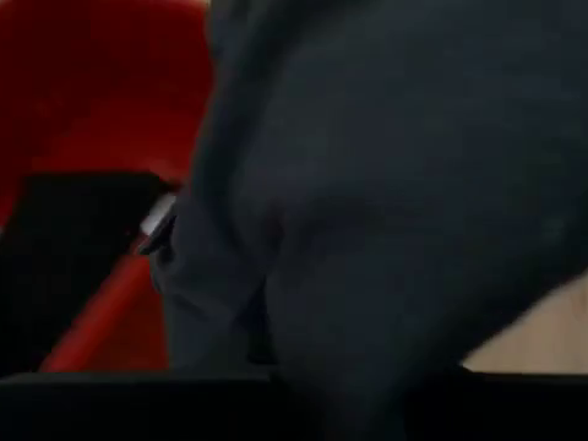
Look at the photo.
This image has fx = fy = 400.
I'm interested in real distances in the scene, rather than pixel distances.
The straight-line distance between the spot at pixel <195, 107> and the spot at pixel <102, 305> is 40.3 centimetres.
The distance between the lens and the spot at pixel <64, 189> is 42.0 centimetres.
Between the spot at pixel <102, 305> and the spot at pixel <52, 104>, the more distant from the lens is the spot at pixel <52, 104>.
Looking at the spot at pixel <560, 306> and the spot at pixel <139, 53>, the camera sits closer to the spot at pixel <560, 306>.
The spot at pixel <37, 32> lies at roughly 53.5 centimetres from the camera.
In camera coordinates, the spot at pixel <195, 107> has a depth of 59.6 centimetres.
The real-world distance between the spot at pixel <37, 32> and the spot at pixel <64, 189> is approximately 28.0 centimetres.
